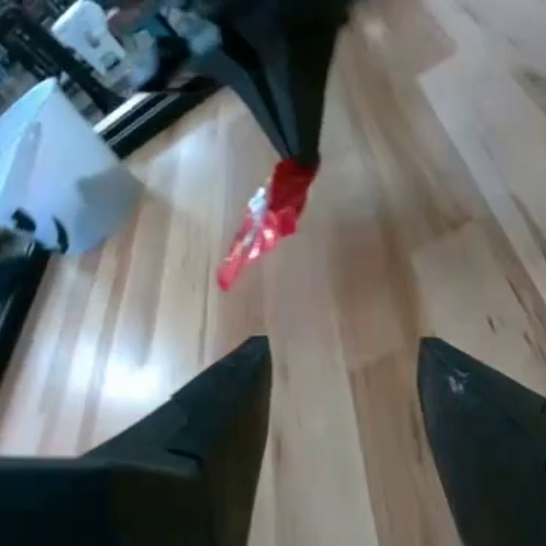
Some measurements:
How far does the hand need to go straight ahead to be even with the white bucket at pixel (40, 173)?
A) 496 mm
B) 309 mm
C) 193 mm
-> B
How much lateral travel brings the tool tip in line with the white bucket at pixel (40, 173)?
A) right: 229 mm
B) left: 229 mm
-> B
